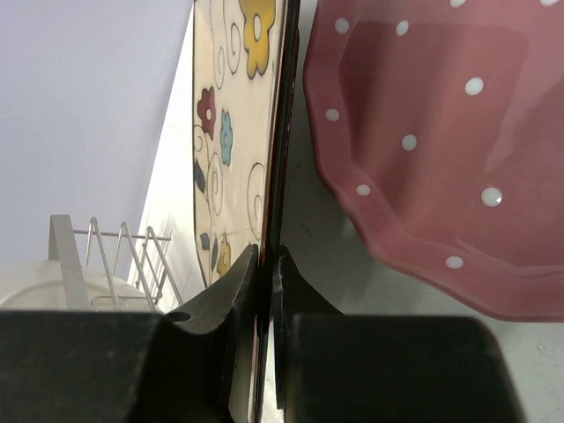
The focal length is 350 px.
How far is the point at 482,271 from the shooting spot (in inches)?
4.75

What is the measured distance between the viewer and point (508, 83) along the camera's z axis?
0.118 meters

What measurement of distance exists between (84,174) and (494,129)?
1.377 ft

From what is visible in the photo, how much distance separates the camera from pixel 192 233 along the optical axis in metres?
0.342

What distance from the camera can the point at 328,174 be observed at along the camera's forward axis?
16.8 cm

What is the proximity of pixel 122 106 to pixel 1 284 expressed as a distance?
8.46 inches

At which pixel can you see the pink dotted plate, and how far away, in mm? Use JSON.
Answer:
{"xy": [423, 132], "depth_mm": 142}

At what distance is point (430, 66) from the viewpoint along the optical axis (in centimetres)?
14.0

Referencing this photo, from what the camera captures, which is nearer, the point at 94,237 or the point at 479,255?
the point at 479,255

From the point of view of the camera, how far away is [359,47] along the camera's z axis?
167 millimetres

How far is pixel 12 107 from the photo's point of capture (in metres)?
0.327

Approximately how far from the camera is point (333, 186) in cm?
16.4

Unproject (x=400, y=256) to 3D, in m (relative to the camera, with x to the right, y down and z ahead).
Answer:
(0.048, 0.016, 0.139)

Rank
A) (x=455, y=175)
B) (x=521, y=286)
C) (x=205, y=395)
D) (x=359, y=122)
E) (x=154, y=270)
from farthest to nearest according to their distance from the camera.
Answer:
(x=154, y=270) → (x=359, y=122) → (x=455, y=175) → (x=521, y=286) → (x=205, y=395)

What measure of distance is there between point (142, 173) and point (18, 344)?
0.449m

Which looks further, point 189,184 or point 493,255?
point 189,184

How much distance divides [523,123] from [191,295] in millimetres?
306

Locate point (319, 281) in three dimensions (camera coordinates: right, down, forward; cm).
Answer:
(2.2, 3.8, 20.5)
